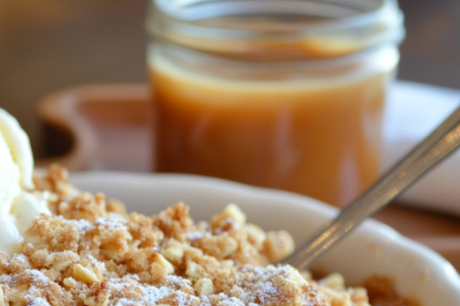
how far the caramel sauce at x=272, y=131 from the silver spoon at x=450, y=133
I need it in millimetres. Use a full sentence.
The silver spoon at x=450, y=133 lies at a distance from the caramel sauce at x=272, y=131 of about 98 mm.
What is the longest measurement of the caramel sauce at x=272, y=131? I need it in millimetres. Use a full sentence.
Taking its longest dimension, the caramel sauce at x=272, y=131 measures about 66 mm.
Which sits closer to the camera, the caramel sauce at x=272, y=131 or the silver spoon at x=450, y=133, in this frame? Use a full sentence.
Looking at the caramel sauce at x=272, y=131 and the silver spoon at x=450, y=133, what sits nearer the lens is the silver spoon.
